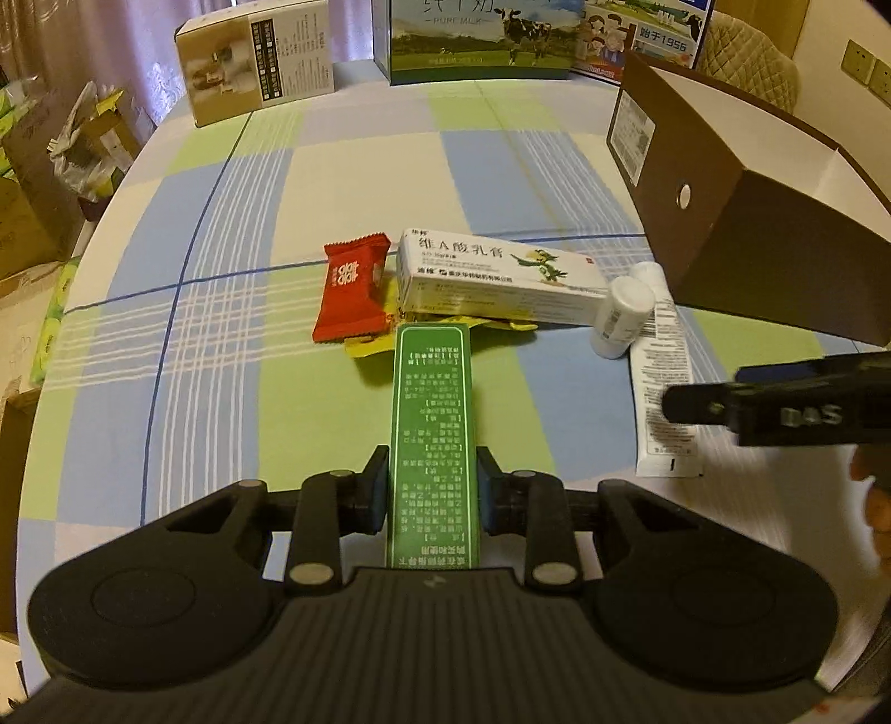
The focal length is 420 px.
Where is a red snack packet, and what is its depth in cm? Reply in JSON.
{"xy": [351, 310], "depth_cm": 22.9}
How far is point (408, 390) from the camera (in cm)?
15.1
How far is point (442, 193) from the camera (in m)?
0.32
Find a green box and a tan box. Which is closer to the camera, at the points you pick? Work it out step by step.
Green box: at (434, 509), depth ≈ 12.7 cm
Tan box: at (251, 56), depth ≈ 35.3 cm
Compare the depths: 12.7 < 35.3
Answer: green box
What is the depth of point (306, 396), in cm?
21.8
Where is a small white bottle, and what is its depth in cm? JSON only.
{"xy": [629, 302], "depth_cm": 20.2}
